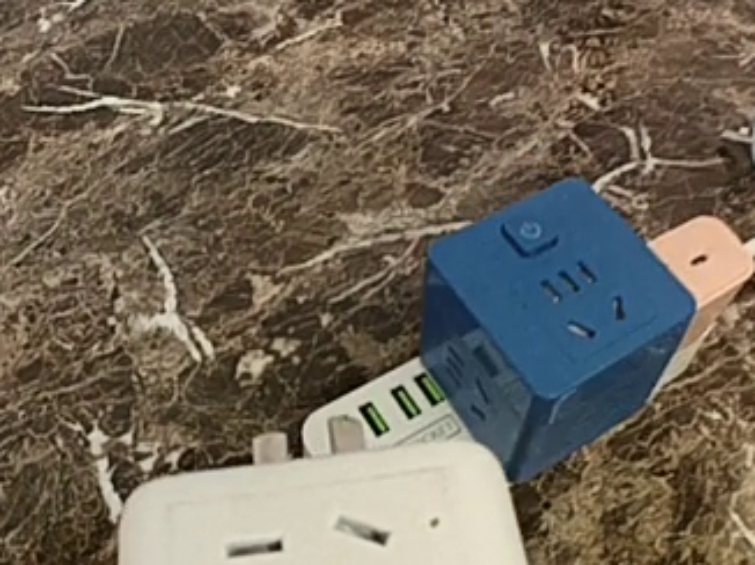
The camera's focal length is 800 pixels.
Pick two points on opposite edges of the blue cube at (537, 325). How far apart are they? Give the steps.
Actual size ≈ 7.7 cm
Opposite edges: (444, 388), (650, 250)
Apparent size = √((650 - 444)² + (388 - 250)²) = 248 px
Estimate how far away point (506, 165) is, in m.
0.362
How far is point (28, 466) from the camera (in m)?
0.284
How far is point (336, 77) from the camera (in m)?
0.398
